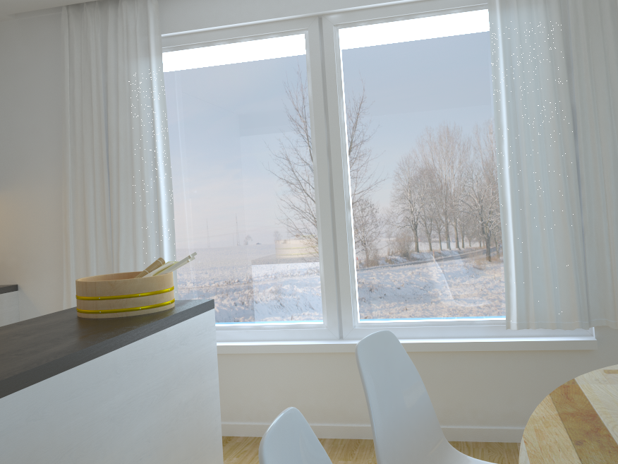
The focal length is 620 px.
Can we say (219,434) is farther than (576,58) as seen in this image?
No

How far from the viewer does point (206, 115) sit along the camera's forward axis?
12.7 ft

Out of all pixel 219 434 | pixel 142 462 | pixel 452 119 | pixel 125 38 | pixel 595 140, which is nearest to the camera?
pixel 142 462

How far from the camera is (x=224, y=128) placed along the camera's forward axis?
3.85 meters

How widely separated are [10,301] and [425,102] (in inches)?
114

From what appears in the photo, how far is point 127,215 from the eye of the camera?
3.82 meters

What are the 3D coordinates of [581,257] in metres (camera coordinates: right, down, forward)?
(1.39, 0.13, 3.19)

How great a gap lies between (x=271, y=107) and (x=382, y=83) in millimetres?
688

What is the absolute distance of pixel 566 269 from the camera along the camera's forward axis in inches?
127

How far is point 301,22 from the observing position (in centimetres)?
367

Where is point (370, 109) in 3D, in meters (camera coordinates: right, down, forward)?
(0.36, -0.72, 3.63)

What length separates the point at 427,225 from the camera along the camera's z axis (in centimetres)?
358

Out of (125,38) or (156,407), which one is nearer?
(156,407)

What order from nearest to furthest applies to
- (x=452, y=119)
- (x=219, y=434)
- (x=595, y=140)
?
1. (x=219, y=434)
2. (x=595, y=140)
3. (x=452, y=119)

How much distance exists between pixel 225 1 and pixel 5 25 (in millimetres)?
1567

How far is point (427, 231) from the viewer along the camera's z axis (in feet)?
11.8

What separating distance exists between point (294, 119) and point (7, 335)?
2.14 metres

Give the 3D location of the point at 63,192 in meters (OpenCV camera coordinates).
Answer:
(-1.56, -0.25, 3.95)

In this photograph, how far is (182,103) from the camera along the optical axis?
3.91 meters

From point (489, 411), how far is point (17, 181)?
325 cm

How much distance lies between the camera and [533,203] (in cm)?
326

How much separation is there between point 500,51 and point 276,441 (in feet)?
8.99

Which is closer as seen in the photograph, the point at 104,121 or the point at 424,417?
the point at 424,417
